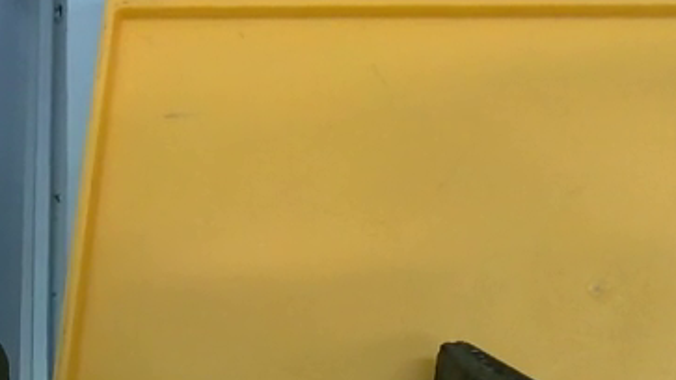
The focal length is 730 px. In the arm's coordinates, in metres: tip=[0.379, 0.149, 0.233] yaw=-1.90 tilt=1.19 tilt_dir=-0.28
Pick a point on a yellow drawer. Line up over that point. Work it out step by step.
Yellow drawer: at (563, 166)
Going straight down, the gripper lands at: (225, 368)
Offset right in the image ~ 0.076 m
Offset up in the image ~ 0.043 m
Image right, in the arm's axes = (cos(yaw), sin(yaw)) = (cos(-1.90), sin(-1.90)) = (-0.323, -0.946)
Image up, in the arm's axes = (-sin(yaw), cos(yaw)) = (0.946, -0.323)
Move = offset right * image right + offset up * image up = 0.076 * (-0.323, -0.946) + 0.043 * (0.946, -0.323) = (0.016, -0.086) m
Goal = tip + move = (0.379, 0.149) + (0.016, -0.086) = (0.395, 0.063) m
Length of the move = sqrt(0.016**2 + (-0.086)**2) = 0.087 m
Lined up already (within 0.02 m)? 0.087 >= 0.02, so no
